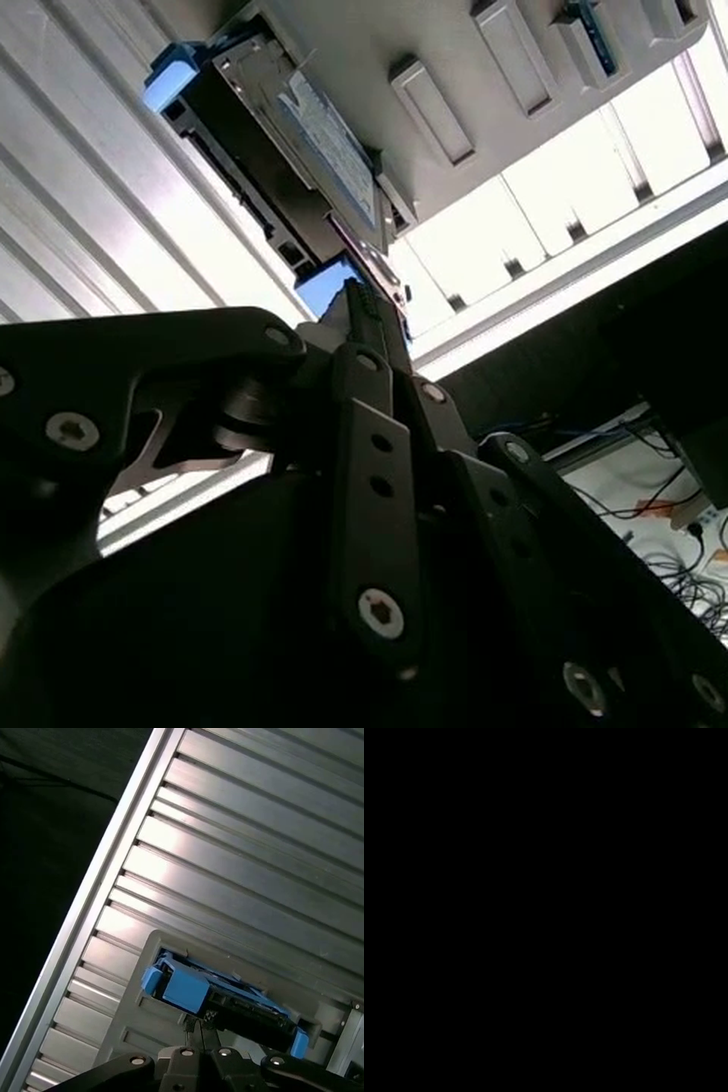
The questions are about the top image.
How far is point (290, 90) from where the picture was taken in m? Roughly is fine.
Measured from the camera, point (290, 90) is 0.23m away.
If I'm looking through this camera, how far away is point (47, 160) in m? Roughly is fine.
In this image, the depth of point (47, 160) is roughly 0.32m.
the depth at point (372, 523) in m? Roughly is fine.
The range from the camera to point (372, 523) is 0.08m.
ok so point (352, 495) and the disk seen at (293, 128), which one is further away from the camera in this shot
Measured from the camera, the farther of point (352, 495) and the disk seen at (293, 128) is the disk seen at (293, 128).
